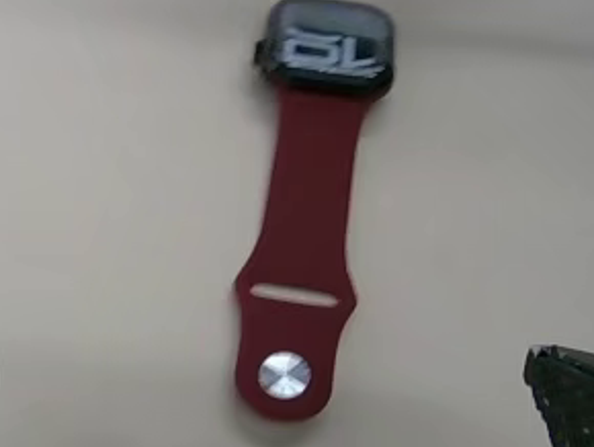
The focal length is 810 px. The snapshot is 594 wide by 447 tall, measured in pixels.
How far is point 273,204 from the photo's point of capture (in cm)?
19.6

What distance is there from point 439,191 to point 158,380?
8.6cm

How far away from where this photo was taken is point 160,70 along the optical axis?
0.731ft

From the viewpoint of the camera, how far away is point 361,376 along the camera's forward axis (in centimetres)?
17.1

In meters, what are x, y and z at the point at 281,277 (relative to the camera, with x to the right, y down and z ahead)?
(-0.004, 0.013, 0.184)

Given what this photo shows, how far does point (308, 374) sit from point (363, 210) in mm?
49

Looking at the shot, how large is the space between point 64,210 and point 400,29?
4.42 inches

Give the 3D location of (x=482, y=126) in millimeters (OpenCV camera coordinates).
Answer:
(48, -25, 223)

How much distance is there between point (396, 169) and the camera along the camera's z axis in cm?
21.0

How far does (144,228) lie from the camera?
0.190 meters

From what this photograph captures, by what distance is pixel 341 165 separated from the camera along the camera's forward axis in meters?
0.205

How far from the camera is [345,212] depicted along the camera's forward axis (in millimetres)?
197

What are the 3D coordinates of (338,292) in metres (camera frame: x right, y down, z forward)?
(0.009, 0.016, 0.183)

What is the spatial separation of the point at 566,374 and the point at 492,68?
15.3cm

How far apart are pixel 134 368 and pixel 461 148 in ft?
0.341

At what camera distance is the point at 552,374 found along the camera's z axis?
0.100m

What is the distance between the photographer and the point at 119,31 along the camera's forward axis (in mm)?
231
